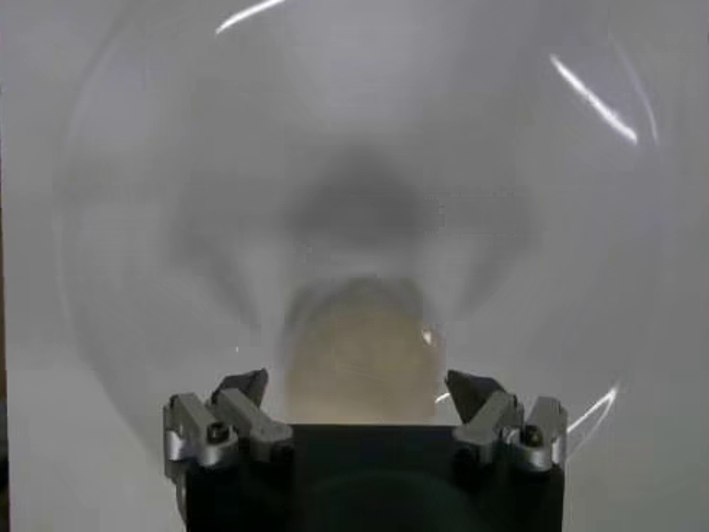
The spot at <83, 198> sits 25 cm from the camera.
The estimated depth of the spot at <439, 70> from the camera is 27 cm.
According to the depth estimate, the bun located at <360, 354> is 27 cm from the camera.
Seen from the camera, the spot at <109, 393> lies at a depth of 26 cm.
